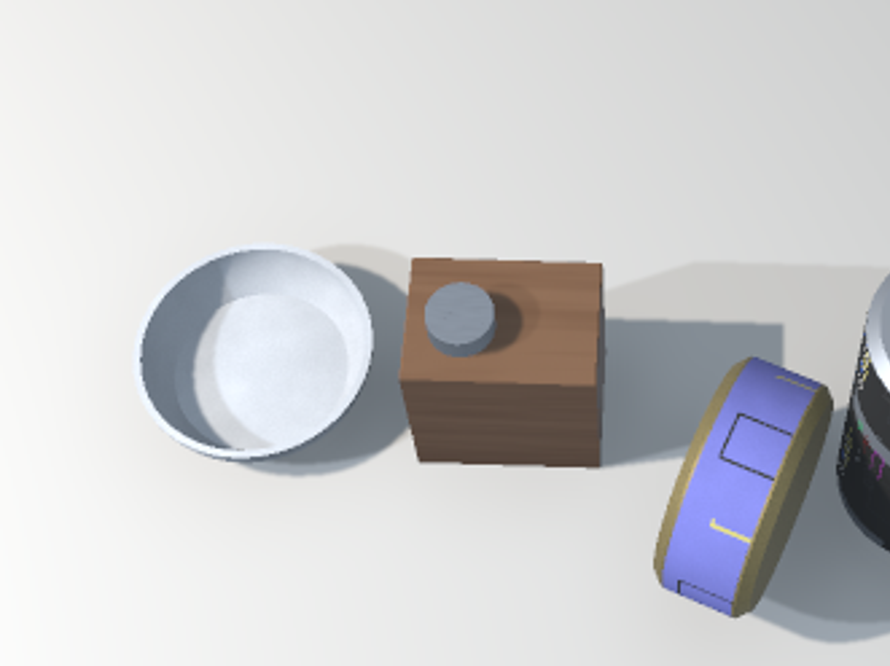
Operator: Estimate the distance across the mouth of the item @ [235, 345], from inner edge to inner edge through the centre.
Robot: 83 mm
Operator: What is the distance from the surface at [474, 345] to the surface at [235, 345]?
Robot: 128 mm
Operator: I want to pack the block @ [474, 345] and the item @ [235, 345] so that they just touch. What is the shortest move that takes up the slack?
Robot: 18 mm
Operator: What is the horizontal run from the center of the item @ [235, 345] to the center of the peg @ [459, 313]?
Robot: 83 mm
